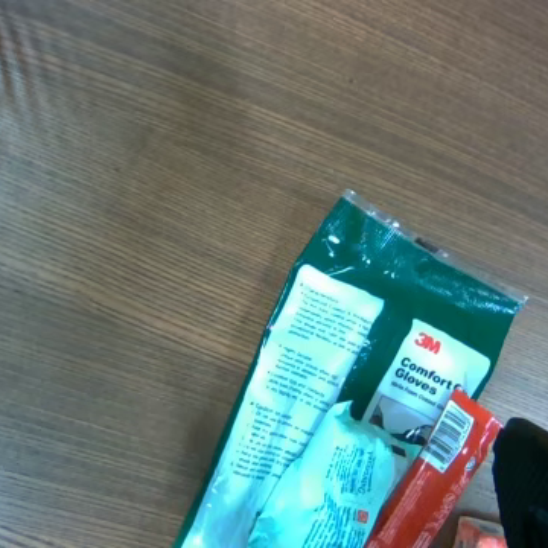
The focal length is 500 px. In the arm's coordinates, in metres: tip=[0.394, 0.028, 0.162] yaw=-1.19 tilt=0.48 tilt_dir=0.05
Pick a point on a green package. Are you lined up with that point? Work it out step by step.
Green package: at (390, 326)
Spot straight below the gripper: (182, 336)
Gap right in the image ≈ 0.113 m
Gap up in the image ≈ 0.006 m
Image right, in the arm's axes = (cos(yaw), sin(yaw)) = (cos(-1.19), sin(-1.19)) = (0.372, -0.928)
Image up, in the arm's axes = (-sin(yaw), cos(yaw)) = (0.928, 0.372)
Move = gap right · image right + gap up · image up = 0.113 · (0.372, -0.928) + 0.006 · (0.928, 0.372) = (0.048, -0.103) m
Target = tip + move = (0.394, 0.028) + (0.048, -0.103) = (0.442, -0.075) m
Length of the move = √(0.048² + (-0.103)²) = 0.114 m
Lined up (within 0.02 m)? 0.114 ≥ 0.02, so no
